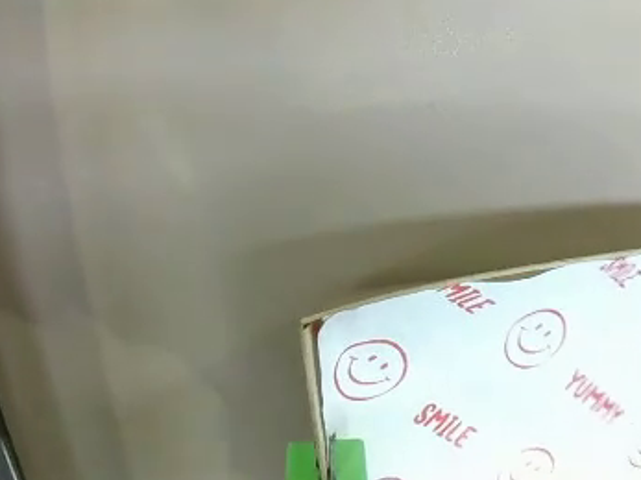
The depth of the surface at (82, 397) is 6.5 in.
The z-distance from the camera to the surface at (390, 338) is 6.0 in.
The surface at (143, 305) has a depth from the camera of 6.2 in.
